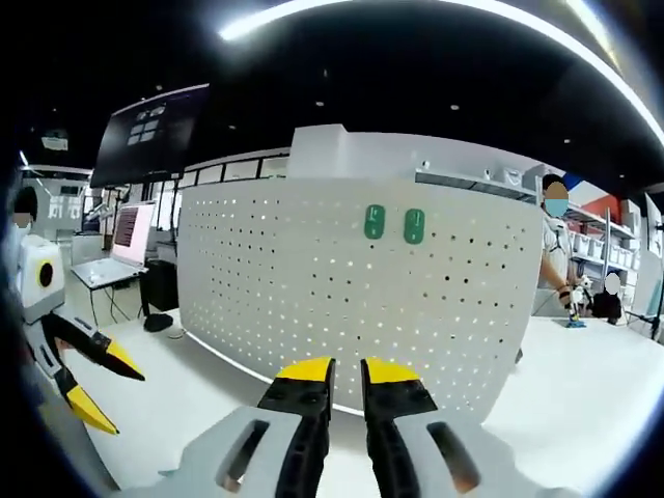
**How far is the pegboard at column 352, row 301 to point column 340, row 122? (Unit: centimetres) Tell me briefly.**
About 311.4 cm.

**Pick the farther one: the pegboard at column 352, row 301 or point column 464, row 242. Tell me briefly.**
The pegboard at column 352, row 301, by depth.

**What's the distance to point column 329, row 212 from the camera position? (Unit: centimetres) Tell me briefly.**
Roughly 29.9 cm from the viewpoint.

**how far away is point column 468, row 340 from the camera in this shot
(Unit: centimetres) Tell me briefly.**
Approximately 24.8 cm.

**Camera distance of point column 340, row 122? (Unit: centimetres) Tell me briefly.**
It's 273.5 cm away.

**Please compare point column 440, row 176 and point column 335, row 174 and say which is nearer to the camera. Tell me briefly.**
That would be point column 440, row 176.

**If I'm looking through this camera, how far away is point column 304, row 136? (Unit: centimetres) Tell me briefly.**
277.4 cm.

